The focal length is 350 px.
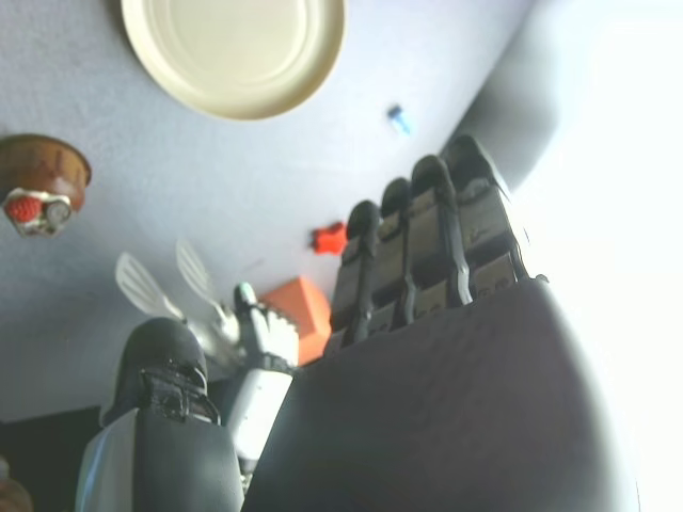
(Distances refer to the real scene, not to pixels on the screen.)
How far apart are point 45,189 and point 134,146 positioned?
0.079 m

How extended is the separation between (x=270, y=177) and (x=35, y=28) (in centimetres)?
22.2

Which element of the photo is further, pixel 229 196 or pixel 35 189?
pixel 229 196

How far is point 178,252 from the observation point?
438 millimetres

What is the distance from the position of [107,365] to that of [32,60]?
50.1cm

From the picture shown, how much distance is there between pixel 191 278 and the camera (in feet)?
1.537

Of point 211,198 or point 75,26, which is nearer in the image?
point 75,26

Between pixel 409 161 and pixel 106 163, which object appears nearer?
pixel 106 163

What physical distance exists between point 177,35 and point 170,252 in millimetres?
261

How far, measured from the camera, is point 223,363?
391 mm

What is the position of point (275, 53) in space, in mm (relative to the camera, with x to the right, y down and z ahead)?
(-71, -176, 287)

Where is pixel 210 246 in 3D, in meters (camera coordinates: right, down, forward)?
(-0.198, -0.025, 0.456)

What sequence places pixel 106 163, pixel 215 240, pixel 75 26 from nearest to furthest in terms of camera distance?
pixel 75 26 < pixel 106 163 < pixel 215 240

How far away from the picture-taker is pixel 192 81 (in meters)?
0.277

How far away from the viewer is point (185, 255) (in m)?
0.447

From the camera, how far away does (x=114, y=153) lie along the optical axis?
1.002ft

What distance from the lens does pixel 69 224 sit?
1.134ft

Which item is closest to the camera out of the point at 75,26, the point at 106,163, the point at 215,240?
the point at 75,26

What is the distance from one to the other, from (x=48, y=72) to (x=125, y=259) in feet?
0.722

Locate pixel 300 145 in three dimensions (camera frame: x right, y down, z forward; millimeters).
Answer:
(-67, -133, 383)

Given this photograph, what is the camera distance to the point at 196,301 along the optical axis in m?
0.503

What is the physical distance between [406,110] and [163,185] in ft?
0.916

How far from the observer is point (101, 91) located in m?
0.261
